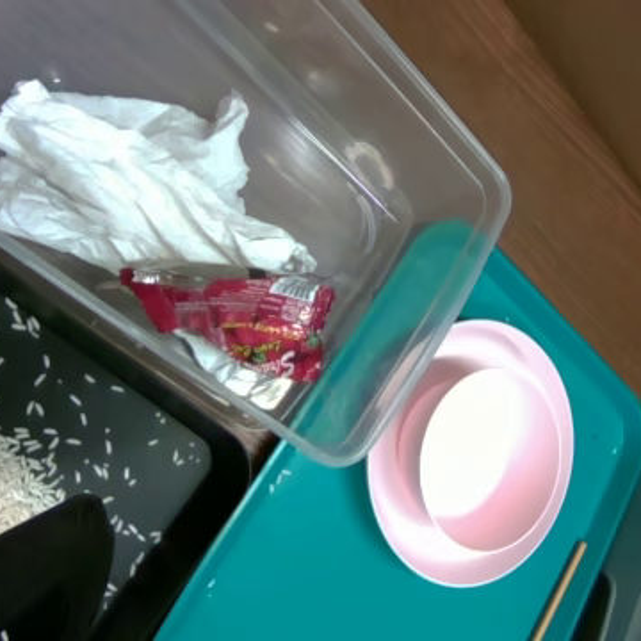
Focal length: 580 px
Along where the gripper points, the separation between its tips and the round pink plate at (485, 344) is 30 centimeters.
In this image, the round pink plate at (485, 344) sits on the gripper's right.
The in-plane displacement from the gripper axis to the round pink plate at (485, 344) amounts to 7 centimeters right and 13 centimeters down.
